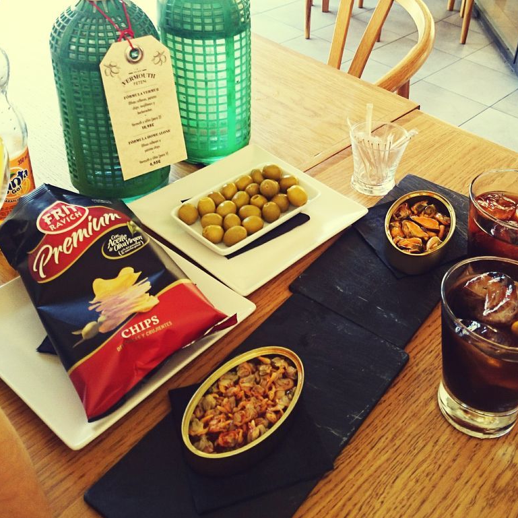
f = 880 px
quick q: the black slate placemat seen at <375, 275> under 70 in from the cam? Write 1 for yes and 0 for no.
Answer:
1
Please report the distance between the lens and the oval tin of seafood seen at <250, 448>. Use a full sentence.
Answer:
Along the camera's viewing axis, the oval tin of seafood seen at <250, 448> is 55.9 cm out.
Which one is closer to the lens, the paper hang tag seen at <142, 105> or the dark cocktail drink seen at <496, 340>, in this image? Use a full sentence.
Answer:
The nearer to the camera, of the paper hang tag seen at <142, 105> and the dark cocktail drink seen at <496, 340>, is the dark cocktail drink.
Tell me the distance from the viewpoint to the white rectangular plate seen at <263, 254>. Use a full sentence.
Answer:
The distance from the camera to the white rectangular plate seen at <263, 254> is 74.1 cm.
